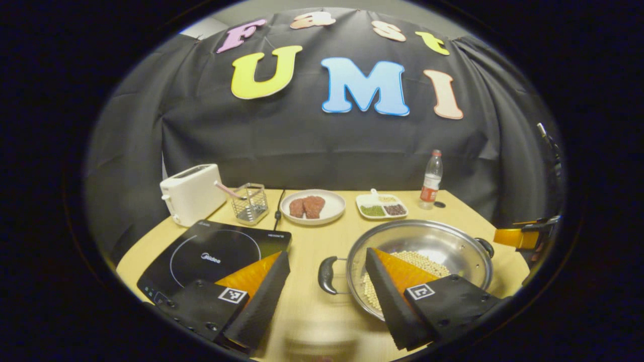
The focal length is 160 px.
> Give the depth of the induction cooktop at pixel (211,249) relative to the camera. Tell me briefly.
The induction cooktop at pixel (211,249) sits 10.1 in from the camera.
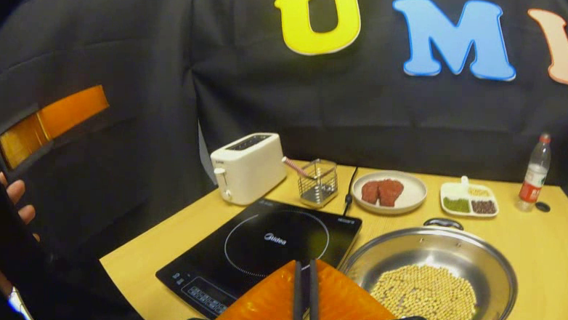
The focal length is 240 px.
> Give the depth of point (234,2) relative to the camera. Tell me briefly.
Point (234,2) sits 29.2 in from the camera.
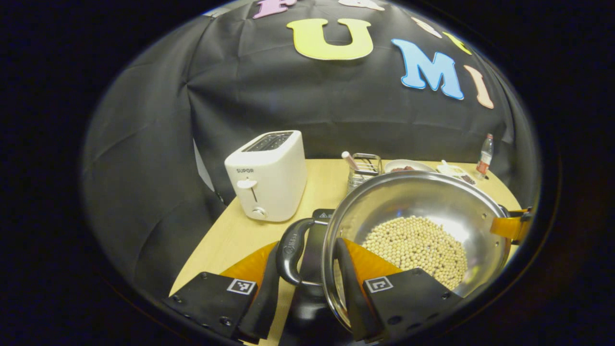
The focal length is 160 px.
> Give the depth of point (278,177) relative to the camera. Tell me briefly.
Point (278,177) sits 11.3 in from the camera.
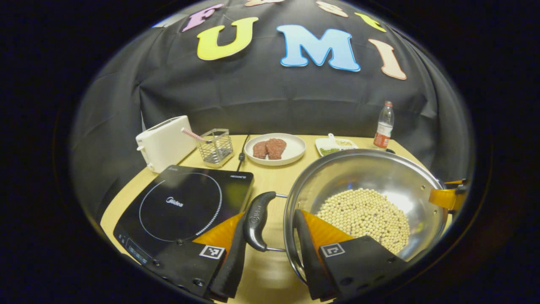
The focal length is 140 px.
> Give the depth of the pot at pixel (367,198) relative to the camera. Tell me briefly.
The pot at pixel (367,198) sits 7.7 in from the camera.
